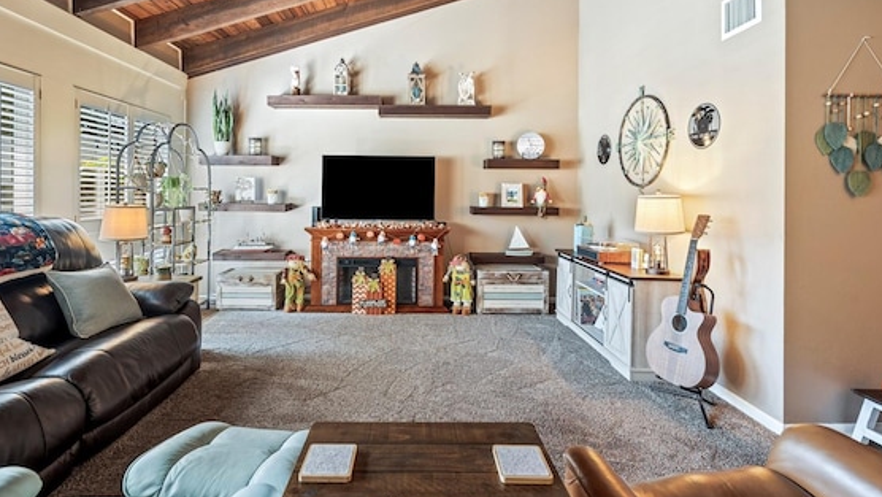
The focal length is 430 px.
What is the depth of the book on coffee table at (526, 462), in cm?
132.0
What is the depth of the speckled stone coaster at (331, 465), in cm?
130.3
